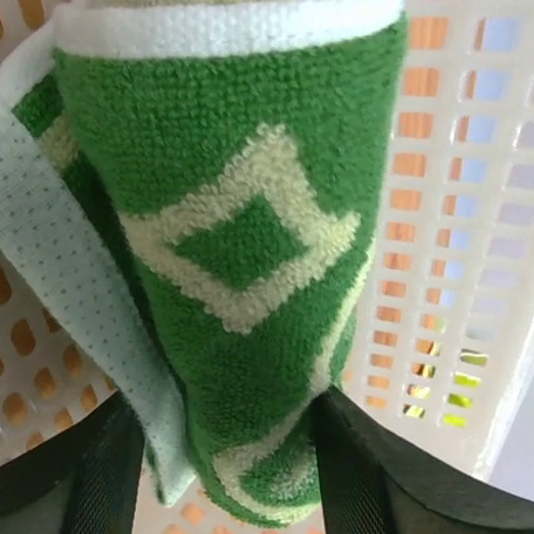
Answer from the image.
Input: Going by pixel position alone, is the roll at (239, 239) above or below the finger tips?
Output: above
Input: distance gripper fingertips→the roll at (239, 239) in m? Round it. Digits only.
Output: 0.07
